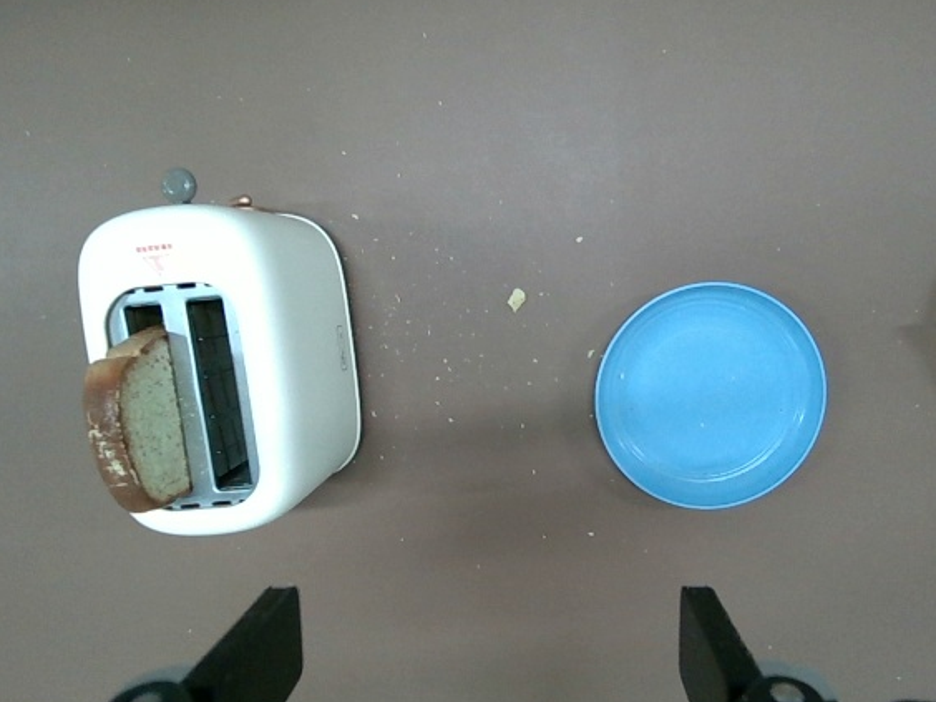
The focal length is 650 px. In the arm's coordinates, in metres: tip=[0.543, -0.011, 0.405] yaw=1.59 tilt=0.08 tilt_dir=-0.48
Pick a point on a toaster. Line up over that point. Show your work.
Toaster: at (241, 282)
Where the gripper would land: (539, 353)
Offset right in the picture ≈ -0.185 m
Offset up in the picture ≈ 0.074 m
Picture right, in the arm's axes = (cos(yaw), sin(yaw)) = (cos(1.59), sin(1.59)) = (-0.019, 1.000)
Picture up, in the arm's axes = (-sin(yaw), cos(yaw)) = (-1.000, -0.019)
Move = offset right × picture right + offset up × picture up = -0.185 × (-0.019, 1.000) + 0.074 × (-1.000, -0.019) = (-0.070, -0.186) m
Target = tip + move = (0.543, -0.011) + (-0.070, -0.186) = (0.473, -0.197) m
Length of the move = √((-0.070)² + (-0.186)²) = 0.199 m
Lined up before the move (within 0.02 m)? 0.199 ≥ 0.02, so no
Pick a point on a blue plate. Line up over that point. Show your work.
Blue plate: at (711, 395)
Where the gripper would land: (539, 353)
Offset right in the picture ≈ 0.151 m
Offset up in the picture ≈ -0.039 m
Picture right, in the arm's axes = (cos(yaw), sin(yaw)) = (cos(1.59), sin(1.59)) = (-0.019, 1.000)
Picture up, in the arm's axes = (-sin(yaw), cos(yaw)) = (-1.000, -0.019)
Move = offset right × picture right + offset up × picture up = 0.151 × (-0.019, 1.000) + (-0.039) × (-1.000, -0.019) = (0.036, 0.152) m
Target = tip + move = (0.543, -0.011) + (0.036, 0.152) = (0.579, 0.141) m
Length of the move = √(0.036² + 0.152²) = 0.156 m
Lined up before the move (within 0.02 m)? 0.156 ≥ 0.02, so no
